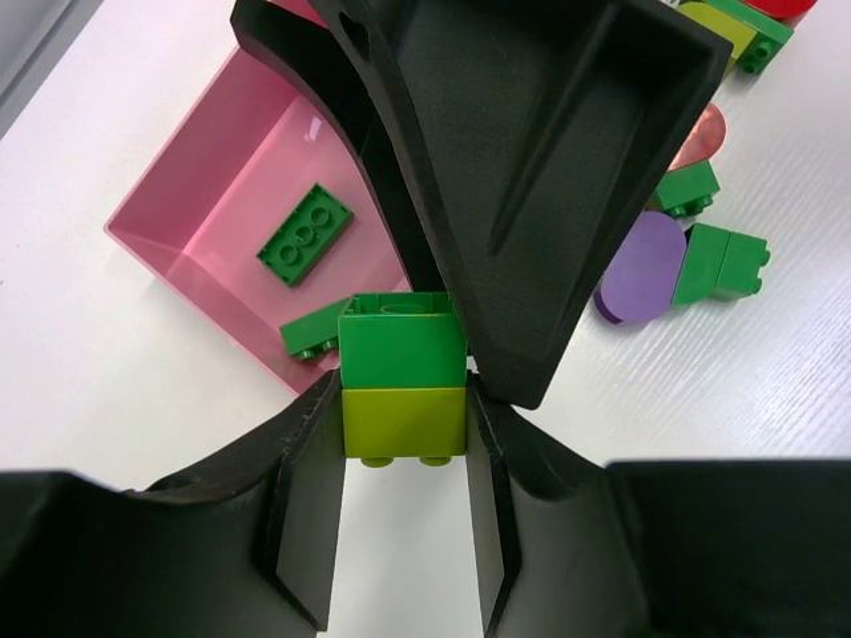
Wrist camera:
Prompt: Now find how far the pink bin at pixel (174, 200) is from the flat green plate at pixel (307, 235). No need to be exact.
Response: ~3 inches

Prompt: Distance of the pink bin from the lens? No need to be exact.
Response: ~13 inches

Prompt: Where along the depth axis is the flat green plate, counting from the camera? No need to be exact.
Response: ~13 inches

